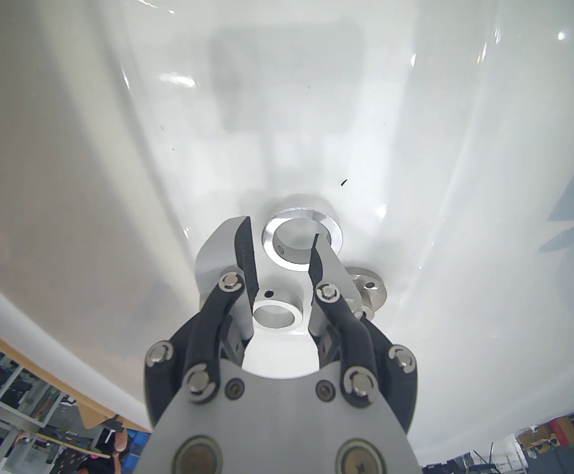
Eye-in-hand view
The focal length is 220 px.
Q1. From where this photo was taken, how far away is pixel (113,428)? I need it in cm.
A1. Around 252.8 cm.

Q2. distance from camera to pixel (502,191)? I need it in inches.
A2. That's 4.7 in.

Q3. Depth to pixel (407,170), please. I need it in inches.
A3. Somewhere near 4.6 in.

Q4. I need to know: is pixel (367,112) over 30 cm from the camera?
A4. No

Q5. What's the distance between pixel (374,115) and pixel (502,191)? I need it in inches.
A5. About 3.7 in.

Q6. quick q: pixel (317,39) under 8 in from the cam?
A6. Yes

